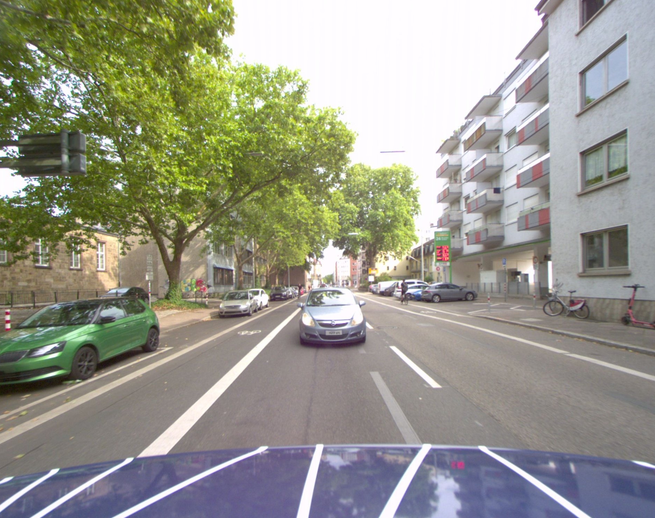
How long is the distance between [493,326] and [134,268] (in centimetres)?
3803

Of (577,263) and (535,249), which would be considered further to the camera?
(535,249)

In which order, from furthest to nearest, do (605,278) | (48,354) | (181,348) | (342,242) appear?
(342,242), (605,278), (181,348), (48,354)

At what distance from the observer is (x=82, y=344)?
5484mm

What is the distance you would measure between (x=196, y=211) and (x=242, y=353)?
635 inches

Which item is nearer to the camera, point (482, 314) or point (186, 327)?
point (186, 327)

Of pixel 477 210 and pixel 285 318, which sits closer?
pixel 285 318

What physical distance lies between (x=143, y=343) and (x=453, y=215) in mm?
32200

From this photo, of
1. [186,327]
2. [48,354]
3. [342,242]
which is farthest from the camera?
[342,242]

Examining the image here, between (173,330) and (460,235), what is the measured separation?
1192 inches

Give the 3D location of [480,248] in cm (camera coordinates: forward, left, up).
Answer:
(2955, -1400, 90)

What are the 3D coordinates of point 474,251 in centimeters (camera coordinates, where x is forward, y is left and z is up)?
(3078, -1398, 56)

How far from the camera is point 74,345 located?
5347 mm

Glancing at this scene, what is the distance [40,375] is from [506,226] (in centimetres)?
2810

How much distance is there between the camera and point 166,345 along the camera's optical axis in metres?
9.35

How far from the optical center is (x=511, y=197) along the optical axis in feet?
81.8

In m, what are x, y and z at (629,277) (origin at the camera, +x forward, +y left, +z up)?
(9.72, -9.05, -0.60)

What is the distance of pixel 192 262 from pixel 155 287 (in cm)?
524

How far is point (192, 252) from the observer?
36.8 metres

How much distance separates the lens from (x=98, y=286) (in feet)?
107

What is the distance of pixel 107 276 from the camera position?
34.1 metres

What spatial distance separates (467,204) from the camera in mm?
33230

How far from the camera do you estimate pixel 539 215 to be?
63.8 ft
